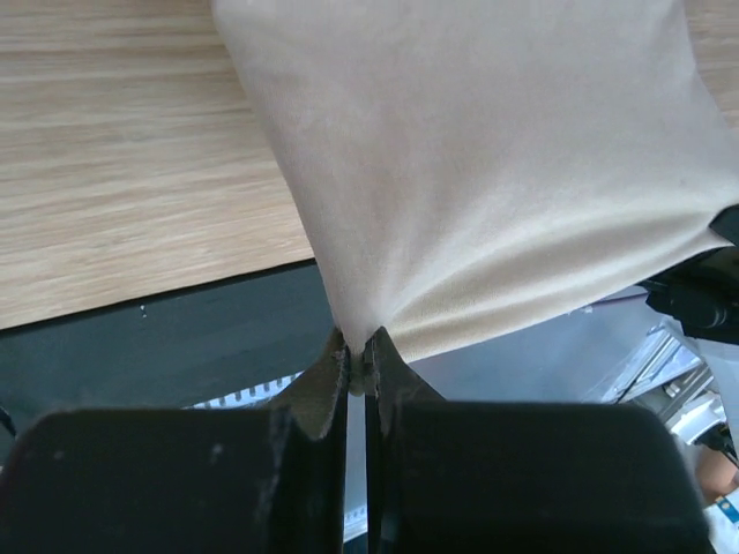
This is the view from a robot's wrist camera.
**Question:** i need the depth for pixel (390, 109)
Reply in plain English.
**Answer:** I'd estimate 21.2 cm.

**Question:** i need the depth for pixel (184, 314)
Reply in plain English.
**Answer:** I'd estimate 26.9 cm.

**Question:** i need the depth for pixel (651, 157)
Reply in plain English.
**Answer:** I'd estimate 23.8 cm.

